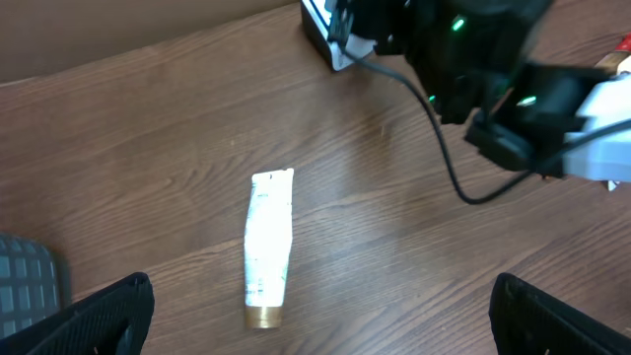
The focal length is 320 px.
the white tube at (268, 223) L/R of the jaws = left
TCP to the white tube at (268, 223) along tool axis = 30.3 centimeters
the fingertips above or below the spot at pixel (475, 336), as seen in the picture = above
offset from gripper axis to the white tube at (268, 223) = left by 6.7 centimeters; down by 18.1 centimeters
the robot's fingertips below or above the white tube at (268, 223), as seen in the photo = below
